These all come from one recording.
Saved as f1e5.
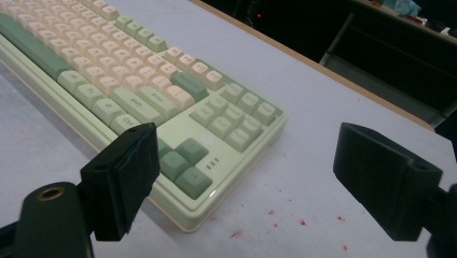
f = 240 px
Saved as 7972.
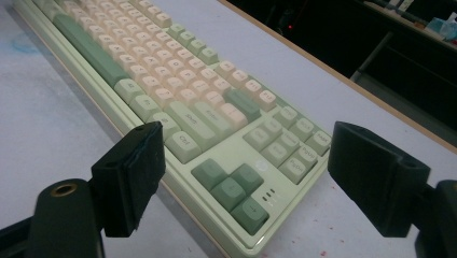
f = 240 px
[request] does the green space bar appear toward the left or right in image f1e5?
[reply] left
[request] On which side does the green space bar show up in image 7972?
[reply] left
